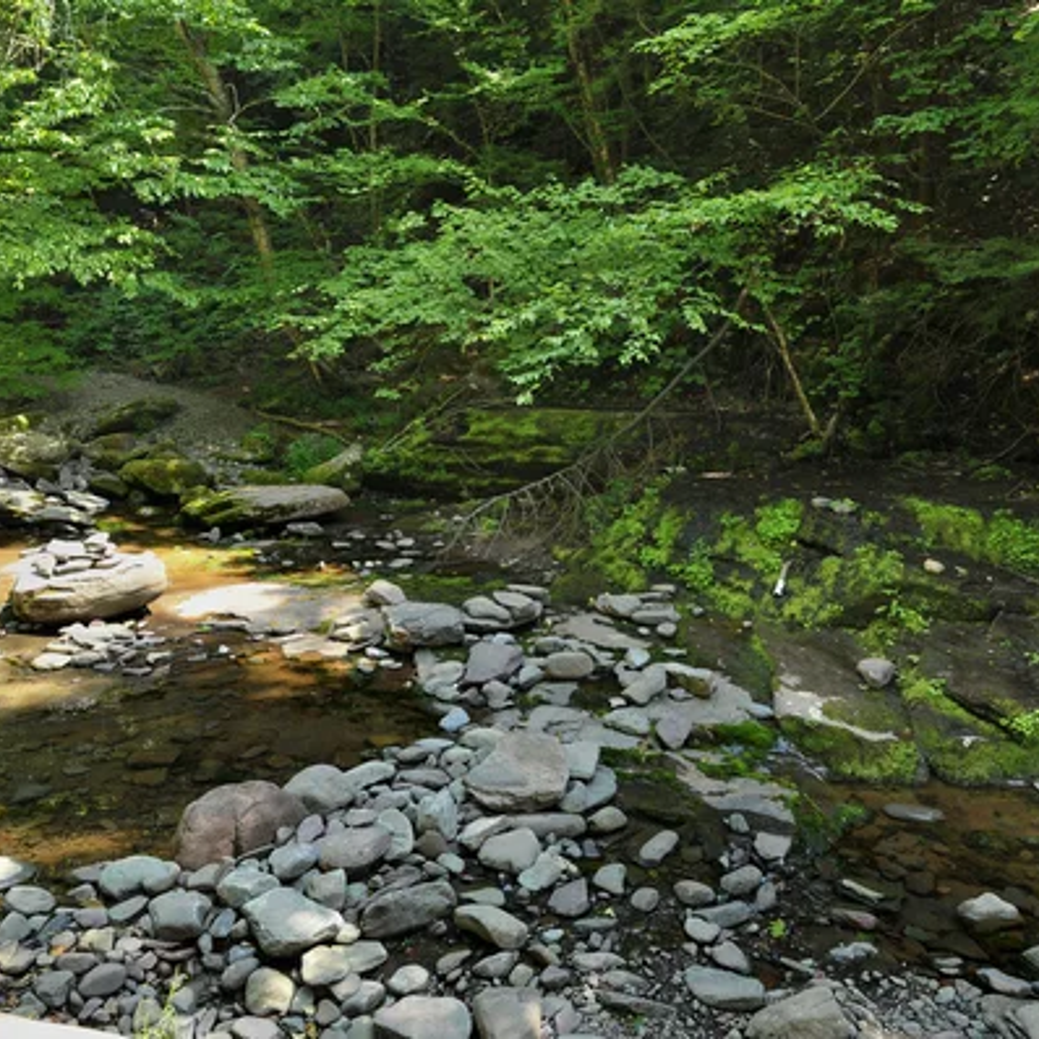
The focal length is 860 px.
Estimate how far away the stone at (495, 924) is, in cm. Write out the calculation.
Edges: (457, 907), (525, 944)
Real size ~ 35.2 cm
Apparent size = sqrt((525 - 457)**2 + (944 - 907)**2) = 77 px
Distance from the camera = focal length * real size / apparent size = 860 * 35.2 / 77 = 393.1 cm
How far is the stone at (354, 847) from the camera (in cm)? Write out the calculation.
Edges: (317, 853), (390, 848)
Real size ~ 37.2 cm
Apparent size = sqrt((390 - 317)**2 + (853 - 848)**2) = 73 px
Distance from the camera = focal length * real size / apparent size = 860 * 37.2 / 73 = 438.2 cm
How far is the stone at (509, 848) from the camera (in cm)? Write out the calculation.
Edges: (477, 850), (541, 850)
Real size ~ 32.9 cm
Apparent size = 541 - 477 = 64 px
Distance from the camera = focal length * real size / apparent size = 860 * 32.9 / 64 = 442.1 cm
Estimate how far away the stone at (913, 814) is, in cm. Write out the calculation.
Edges: (882, 809), (944, 817)
Real size ~ 35.4 cm
Apparent size = sqrt((944 - 882)**2 + (817 - 809)**2) = 63 px
Distance from the camera = focal length * real size / apparent size = 860 * 35.4 / 63 = 483.2 cm
